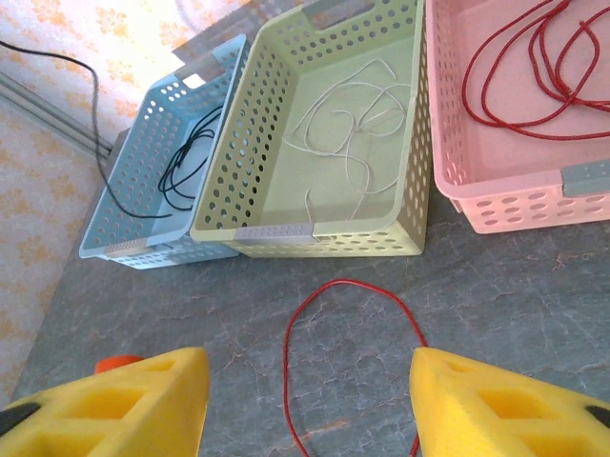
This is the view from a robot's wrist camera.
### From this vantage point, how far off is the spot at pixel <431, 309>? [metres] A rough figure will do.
Approximately 0.28m

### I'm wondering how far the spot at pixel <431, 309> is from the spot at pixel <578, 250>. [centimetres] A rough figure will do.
Approximately 11cm

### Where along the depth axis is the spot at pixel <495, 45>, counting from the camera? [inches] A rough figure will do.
Approximately 14in

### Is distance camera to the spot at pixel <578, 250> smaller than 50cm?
Yes

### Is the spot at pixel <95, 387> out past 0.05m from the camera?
Yes

